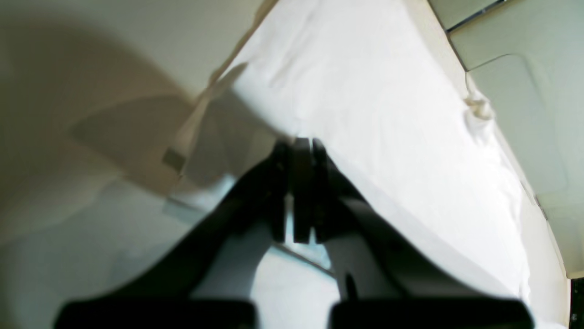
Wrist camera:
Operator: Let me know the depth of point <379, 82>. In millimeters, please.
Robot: That's 296 mm.
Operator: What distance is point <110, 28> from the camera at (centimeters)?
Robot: It's about 13.5 cm away.
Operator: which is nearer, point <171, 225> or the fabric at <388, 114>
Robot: Point <171, 225> is nearer the lens.
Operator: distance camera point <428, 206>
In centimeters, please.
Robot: 29.4 cm, roughly.
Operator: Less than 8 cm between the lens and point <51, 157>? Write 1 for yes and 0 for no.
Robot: 0
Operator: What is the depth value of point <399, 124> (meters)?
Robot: Close to 0.301 m.
